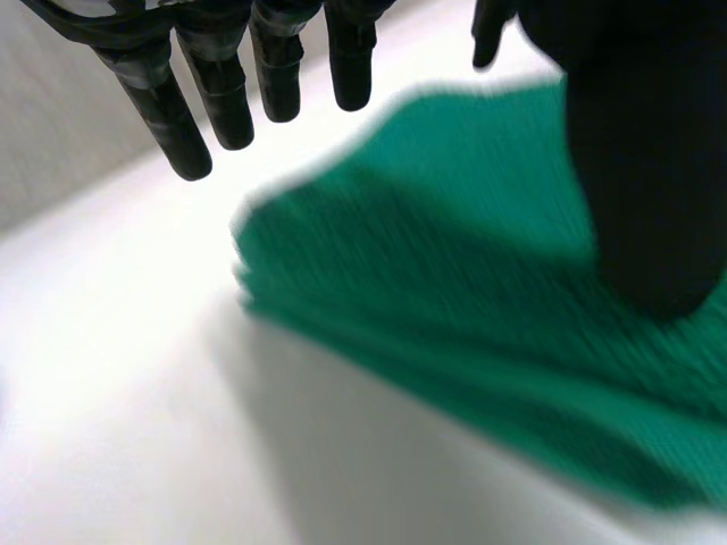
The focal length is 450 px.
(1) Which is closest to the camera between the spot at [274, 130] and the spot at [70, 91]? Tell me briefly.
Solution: The spot at [274, 130], it seems.
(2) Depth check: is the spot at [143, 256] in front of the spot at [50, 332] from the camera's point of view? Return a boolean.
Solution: False
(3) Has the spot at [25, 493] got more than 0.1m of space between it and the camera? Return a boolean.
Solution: True
